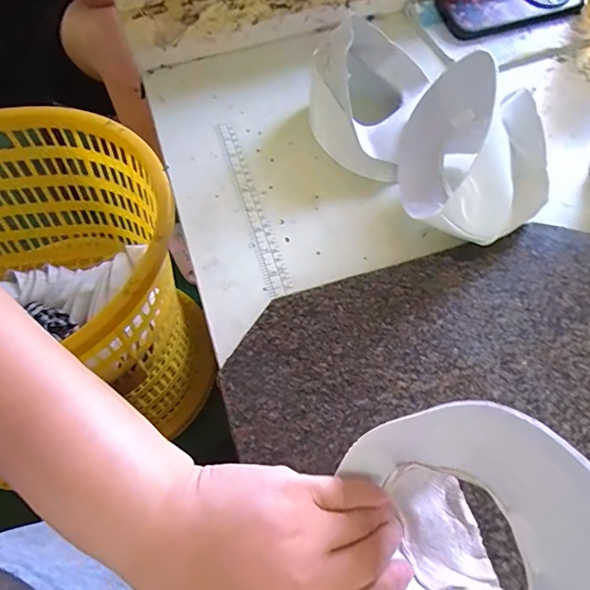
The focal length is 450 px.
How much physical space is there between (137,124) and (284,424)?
2.650 ft

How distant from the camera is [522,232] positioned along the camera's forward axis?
15.24 inches

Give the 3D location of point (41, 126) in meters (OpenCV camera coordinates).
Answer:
(-0.413, -0.274, 0.746)

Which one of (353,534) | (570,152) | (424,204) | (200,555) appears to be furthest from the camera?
(570,152)

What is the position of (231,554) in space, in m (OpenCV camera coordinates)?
(-0.027, 0.111, 0.195)

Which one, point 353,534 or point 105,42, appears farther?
point 105,42

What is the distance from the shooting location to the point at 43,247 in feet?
3.194

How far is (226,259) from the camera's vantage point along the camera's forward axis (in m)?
0.406

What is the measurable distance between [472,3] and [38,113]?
2.154 ft

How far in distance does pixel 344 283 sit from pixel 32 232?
2.627ft

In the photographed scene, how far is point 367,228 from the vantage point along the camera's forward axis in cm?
41.1

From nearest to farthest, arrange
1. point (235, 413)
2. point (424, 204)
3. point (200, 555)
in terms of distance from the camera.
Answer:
point (200, 555)
point (235, 413)
point (424, 204)

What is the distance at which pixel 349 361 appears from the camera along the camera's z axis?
1.095 feet

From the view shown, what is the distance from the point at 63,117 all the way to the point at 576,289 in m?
0.765

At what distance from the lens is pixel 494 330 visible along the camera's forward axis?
341 mm

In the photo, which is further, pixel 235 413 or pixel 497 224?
pixel 497 224

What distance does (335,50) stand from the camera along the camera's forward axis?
1.394 ft

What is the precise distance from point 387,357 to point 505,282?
11.7 cm

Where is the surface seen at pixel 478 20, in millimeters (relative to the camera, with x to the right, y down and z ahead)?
(223, -332, 549)

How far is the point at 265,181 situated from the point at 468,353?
251 millimetres

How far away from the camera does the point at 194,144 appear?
0.483 m

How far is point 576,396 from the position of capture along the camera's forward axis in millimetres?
314

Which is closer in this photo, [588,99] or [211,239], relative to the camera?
[211,239]
